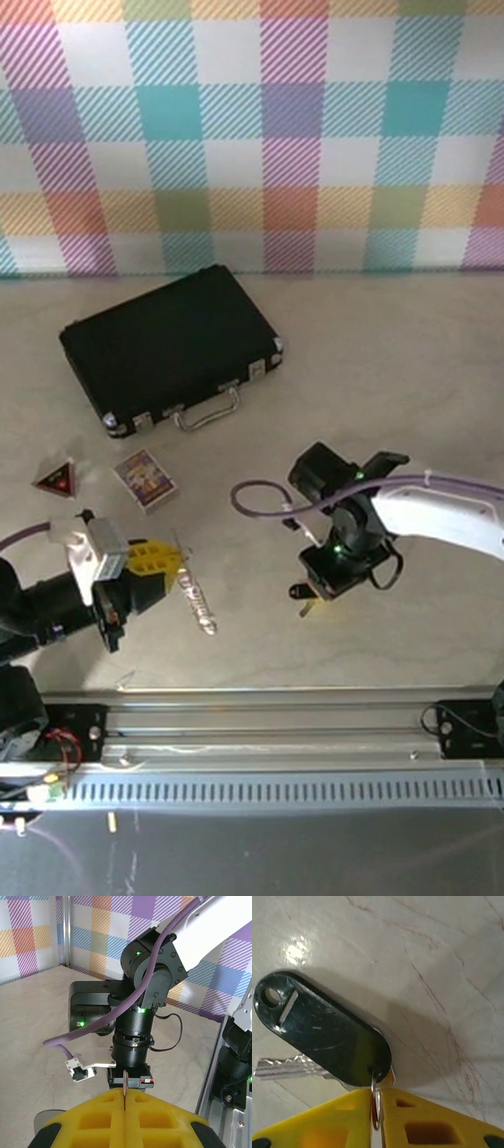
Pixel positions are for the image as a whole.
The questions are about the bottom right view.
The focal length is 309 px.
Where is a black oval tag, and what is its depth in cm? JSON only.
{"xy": [324, 1028], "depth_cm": 9.4}
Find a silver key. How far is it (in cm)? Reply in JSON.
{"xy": [286, 1068], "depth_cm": 11.0}
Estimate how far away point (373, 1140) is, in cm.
8.6
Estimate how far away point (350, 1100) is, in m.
0.08
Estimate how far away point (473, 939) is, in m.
0.08
